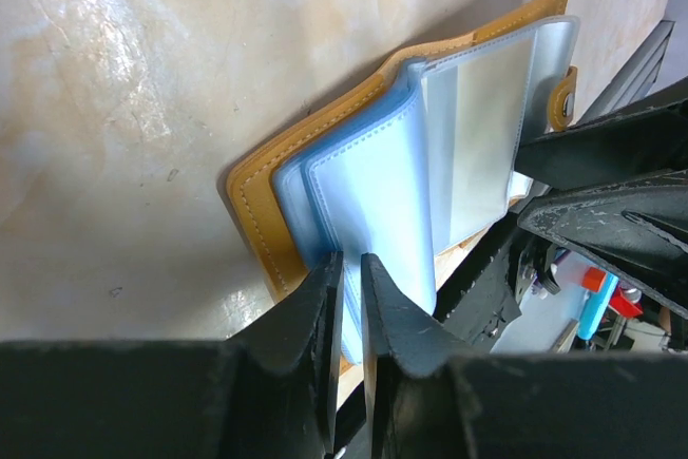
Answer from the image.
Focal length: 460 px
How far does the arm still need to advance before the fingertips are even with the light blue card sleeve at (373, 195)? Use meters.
0.011 meters
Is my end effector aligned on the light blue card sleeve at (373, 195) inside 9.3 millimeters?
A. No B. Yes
A. No
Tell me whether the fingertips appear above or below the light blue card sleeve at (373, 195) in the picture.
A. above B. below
B. below
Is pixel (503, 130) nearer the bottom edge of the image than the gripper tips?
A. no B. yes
A. no
